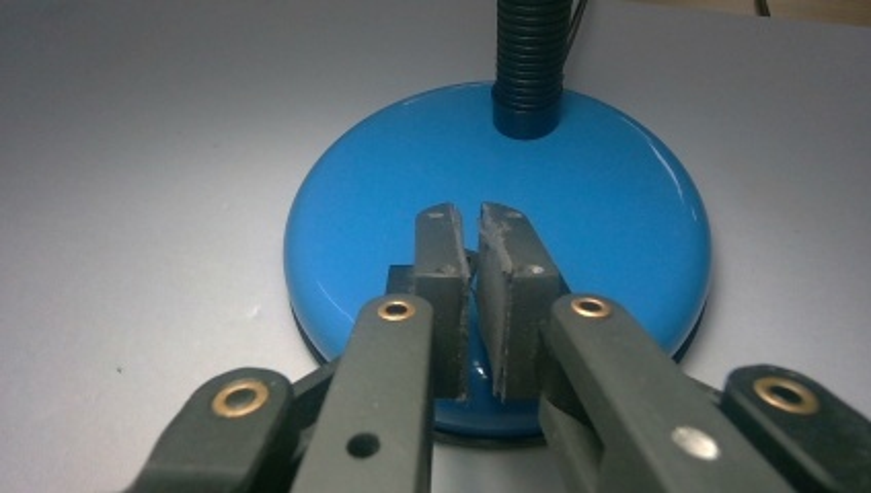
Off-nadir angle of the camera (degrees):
37 deg
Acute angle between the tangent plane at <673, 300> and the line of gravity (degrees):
68 deg
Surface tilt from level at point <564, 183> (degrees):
2 deg
